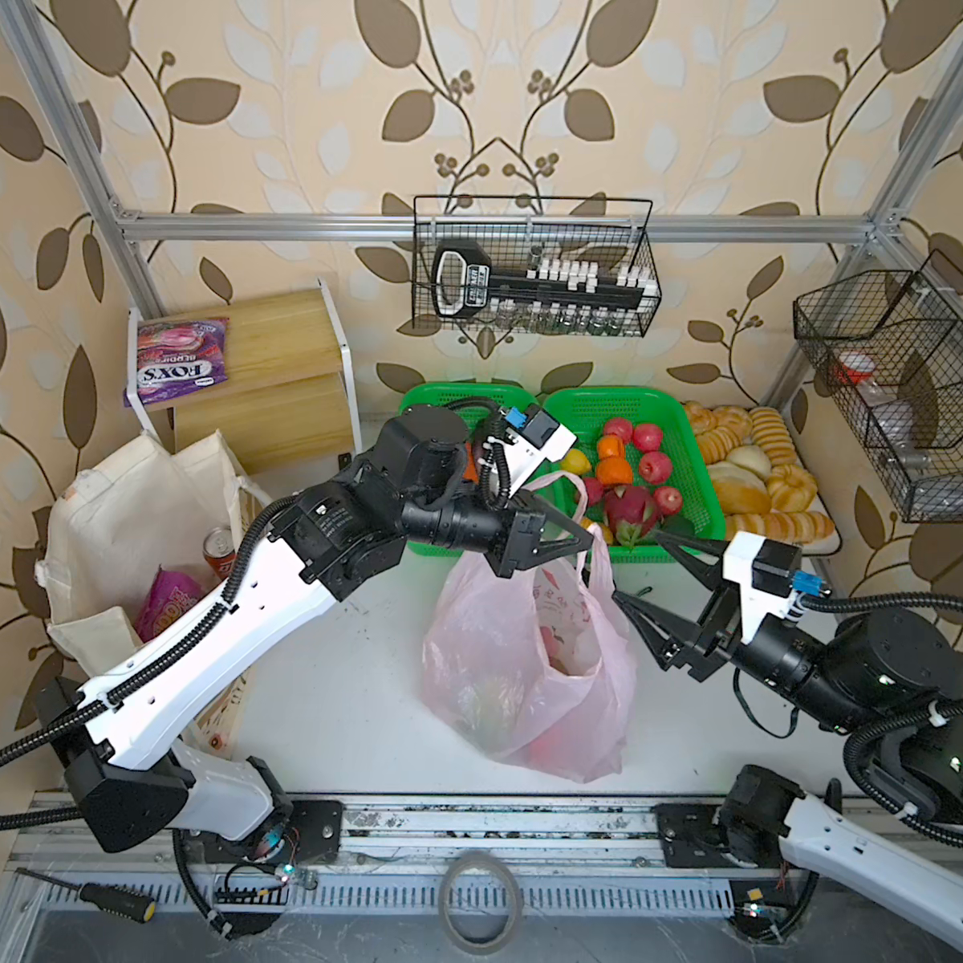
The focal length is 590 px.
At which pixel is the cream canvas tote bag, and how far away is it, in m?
(140, 516), 0.816 m
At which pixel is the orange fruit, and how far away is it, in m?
(611, 448), 1.114 m
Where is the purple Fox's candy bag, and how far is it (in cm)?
(175, 356), 81.4 cm
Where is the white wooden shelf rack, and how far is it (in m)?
(287, 399), 1.038 m
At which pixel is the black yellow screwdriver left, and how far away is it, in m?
(110, 900), 0.691 m
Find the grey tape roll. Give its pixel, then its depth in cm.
(493, 860), 75.2 cm
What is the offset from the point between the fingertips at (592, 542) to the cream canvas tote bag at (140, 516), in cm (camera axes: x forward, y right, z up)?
25.3, -56.2, 0.9
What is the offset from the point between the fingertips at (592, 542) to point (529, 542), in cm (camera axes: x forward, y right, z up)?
-6.4, -6.9, 0.8
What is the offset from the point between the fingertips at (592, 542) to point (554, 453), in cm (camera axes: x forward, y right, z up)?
-4.4, -4.4, 8.4
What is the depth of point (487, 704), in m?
0.756
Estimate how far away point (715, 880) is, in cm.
72.0
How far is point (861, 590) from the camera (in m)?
0.994
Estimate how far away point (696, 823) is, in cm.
75.6
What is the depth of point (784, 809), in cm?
63.9
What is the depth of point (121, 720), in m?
0.395
